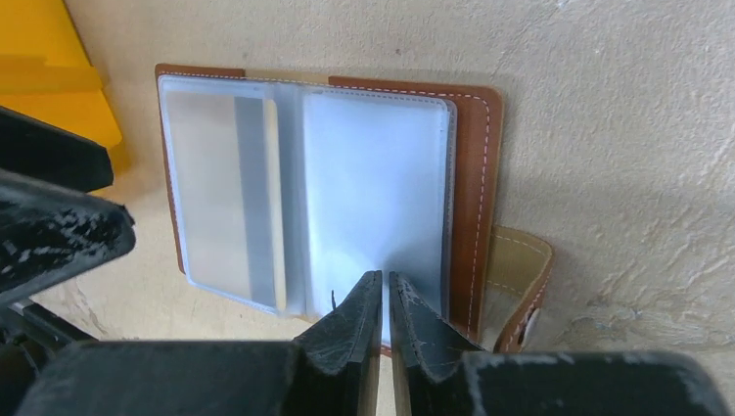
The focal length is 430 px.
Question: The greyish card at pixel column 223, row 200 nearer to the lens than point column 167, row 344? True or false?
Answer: False.

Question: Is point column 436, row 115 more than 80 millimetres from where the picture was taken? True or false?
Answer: True.

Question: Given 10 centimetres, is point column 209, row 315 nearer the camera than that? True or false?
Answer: False.

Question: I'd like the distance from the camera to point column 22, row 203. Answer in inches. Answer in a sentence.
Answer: The distance from the camera to point column 22, row 203 is 3.6 inches.

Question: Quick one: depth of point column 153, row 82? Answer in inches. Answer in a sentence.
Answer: From the viewpoint of this photo, point column 153, row 82 is 8.1 inches away.

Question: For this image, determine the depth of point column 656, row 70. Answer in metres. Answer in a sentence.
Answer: Point column 656, row 70 is at a depth of 0.097 metres.

